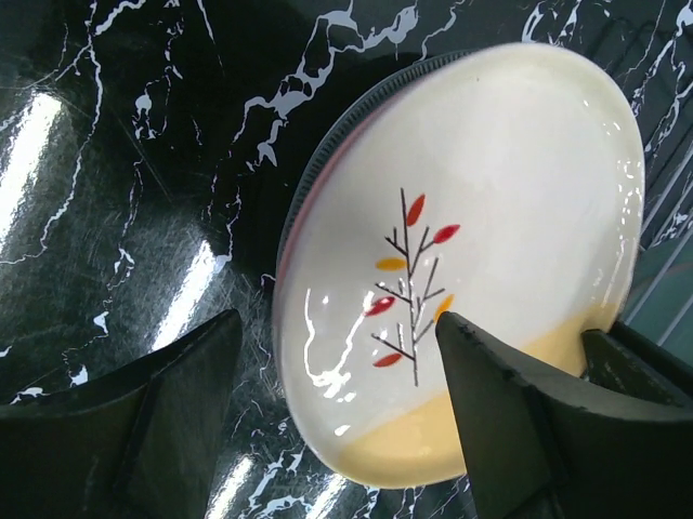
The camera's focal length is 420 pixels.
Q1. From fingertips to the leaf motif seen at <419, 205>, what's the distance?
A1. 5.2 cm.

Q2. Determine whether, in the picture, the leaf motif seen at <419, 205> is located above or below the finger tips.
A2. Above.

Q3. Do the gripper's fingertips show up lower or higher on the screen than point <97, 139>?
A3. Lower.

